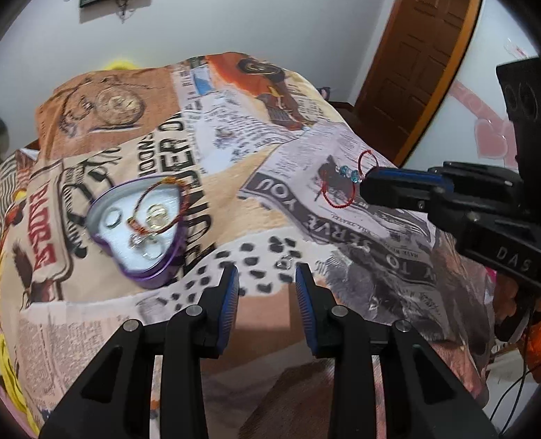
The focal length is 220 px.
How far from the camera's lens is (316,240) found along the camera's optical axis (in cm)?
17.7

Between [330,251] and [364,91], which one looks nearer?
[330,251]

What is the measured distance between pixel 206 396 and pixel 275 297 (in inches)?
3.18

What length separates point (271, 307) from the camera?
131mm

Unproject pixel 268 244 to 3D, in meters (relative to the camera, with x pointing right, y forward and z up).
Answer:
(-0.001, 0.163, -0.019)

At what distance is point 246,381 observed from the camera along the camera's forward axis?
95mm

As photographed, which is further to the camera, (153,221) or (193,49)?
(193,49)

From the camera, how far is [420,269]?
158 millimetres

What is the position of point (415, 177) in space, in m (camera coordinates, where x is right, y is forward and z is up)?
(0.082, 0.100, 0.024)

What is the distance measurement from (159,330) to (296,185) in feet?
0.580

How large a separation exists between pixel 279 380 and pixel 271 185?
0.160 m

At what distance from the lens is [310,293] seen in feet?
0.295

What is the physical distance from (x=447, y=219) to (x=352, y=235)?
110mm

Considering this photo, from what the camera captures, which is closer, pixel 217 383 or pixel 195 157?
pixel 217 383

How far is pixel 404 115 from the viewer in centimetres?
142.6

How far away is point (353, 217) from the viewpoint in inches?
8.08

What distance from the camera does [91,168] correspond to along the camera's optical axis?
8.61 inches
